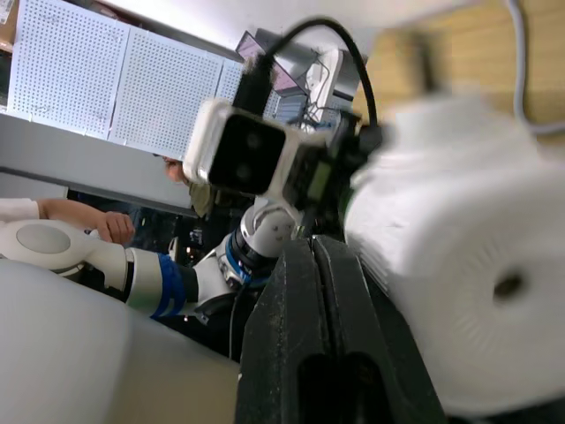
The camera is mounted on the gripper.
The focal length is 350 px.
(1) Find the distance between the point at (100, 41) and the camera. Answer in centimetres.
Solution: 135.8 centimetres
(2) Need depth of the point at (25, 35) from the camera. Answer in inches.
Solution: 50.6 inches
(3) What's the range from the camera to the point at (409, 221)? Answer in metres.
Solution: 0.075 metres
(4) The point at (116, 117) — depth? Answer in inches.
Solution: 58.4 inches
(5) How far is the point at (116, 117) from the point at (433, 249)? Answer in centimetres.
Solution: 166.8 centimetres
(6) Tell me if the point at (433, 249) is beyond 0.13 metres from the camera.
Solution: no
